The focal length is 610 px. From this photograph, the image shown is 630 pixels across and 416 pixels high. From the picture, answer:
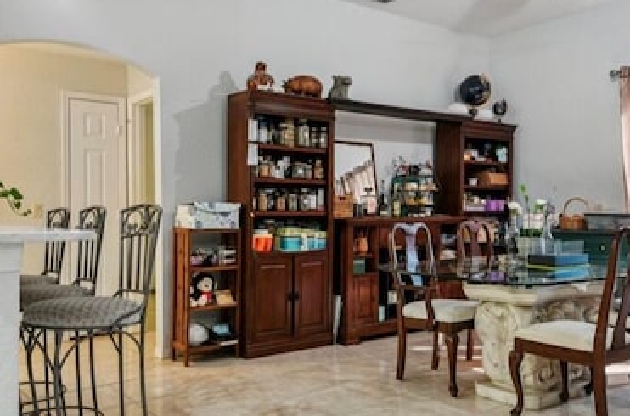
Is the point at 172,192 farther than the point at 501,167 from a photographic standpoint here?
No

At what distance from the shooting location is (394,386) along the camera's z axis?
396 centimetres

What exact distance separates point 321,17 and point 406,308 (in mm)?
2931

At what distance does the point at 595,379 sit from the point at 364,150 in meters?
3.40

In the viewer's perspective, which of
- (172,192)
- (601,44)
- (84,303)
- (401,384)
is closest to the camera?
(84,303)

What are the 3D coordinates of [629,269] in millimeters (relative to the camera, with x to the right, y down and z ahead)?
(1556, 303, 3011)

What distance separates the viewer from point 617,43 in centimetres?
580

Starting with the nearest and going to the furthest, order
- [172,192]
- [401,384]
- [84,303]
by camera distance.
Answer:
[84,303] < [401,384] < [172,192]

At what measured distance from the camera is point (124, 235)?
8.42 ft

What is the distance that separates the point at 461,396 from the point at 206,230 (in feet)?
7.02

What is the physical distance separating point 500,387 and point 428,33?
4.08 m

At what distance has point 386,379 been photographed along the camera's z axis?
4.11 m

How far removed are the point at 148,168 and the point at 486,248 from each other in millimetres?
3533

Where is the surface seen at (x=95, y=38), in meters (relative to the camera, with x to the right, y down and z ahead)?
(-1.56, -1.21, 4.41)

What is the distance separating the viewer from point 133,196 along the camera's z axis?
616 cm

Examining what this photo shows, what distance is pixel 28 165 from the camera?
5.66m

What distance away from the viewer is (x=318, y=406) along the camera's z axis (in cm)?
357

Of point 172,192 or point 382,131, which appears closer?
point 172,192

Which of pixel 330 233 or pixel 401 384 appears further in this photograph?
pixel 330 233

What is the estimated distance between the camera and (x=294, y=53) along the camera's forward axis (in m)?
5.47

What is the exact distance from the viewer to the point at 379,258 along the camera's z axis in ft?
18.1

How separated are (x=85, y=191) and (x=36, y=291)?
3027mm

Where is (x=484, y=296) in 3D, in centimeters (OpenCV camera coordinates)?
(101, 52, 361)
